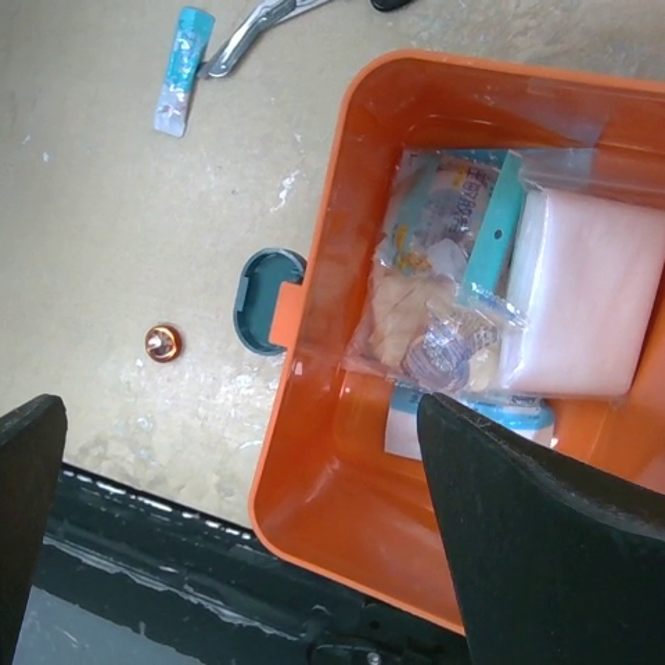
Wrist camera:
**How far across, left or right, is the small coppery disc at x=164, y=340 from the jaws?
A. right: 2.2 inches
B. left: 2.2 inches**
B

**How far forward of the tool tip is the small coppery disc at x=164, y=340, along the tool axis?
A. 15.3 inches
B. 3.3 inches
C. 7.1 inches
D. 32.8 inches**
C

